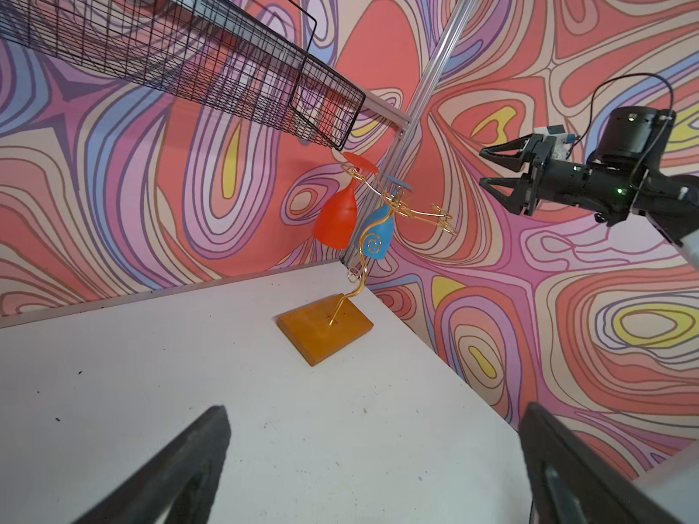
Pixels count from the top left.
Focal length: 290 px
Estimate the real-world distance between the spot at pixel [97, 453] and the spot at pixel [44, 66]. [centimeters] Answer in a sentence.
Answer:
The 3D distance between the spot at pixel [97, 453] and the spot at pixel [44, 66] comes to 41.8cm.
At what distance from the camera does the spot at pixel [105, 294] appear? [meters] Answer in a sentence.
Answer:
Relative to the camera, the spot at pixel [105, 294] sits at a depth of 0.543m.
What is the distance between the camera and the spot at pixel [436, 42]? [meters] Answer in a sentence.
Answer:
The camera sees the spot at pixel [436, 42] at a depth of 0.735m.
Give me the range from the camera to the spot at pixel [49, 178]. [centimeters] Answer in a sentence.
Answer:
The spot at pixel [49, 178] has a depth from the camera of 41.1cm.
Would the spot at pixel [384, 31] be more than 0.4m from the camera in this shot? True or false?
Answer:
True
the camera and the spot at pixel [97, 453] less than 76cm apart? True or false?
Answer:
True
